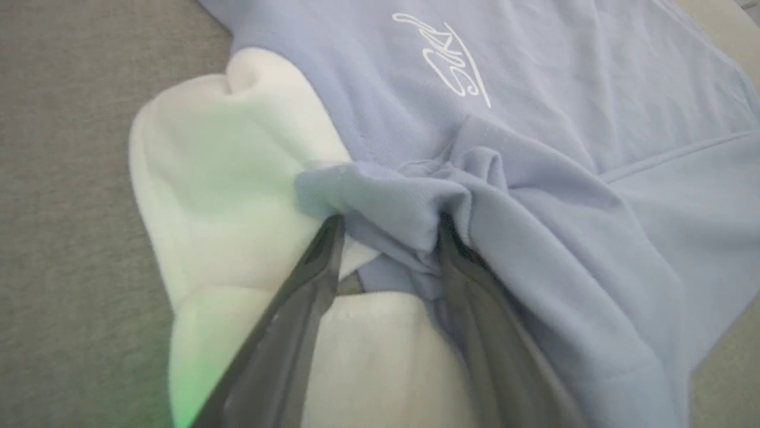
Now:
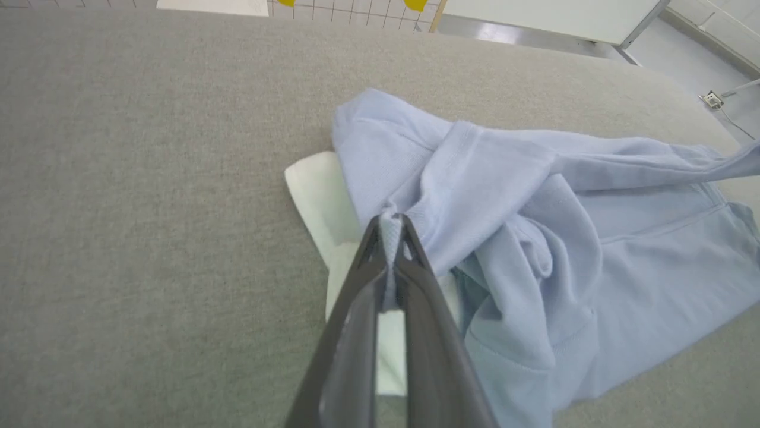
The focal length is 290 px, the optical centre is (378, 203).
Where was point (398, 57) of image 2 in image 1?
out of view
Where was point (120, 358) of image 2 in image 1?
out of view
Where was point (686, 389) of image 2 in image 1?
out of view
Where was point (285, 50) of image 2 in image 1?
out of view
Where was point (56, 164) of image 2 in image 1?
out of view
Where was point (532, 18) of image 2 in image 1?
out of view
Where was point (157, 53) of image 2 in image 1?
out of view
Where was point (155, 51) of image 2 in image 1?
out of view
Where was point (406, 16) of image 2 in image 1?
out of view
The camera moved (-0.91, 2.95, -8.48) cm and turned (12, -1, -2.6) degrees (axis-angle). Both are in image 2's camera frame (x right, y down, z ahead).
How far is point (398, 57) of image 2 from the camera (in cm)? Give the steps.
Same point in image 1: out of view, so can't triangulate
Estimated depth ≈ 29.0 cm
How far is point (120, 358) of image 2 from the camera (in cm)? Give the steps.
Same point in image 1: out of view, so can't triangulate
Estimated depth ≈ 12.2 cm
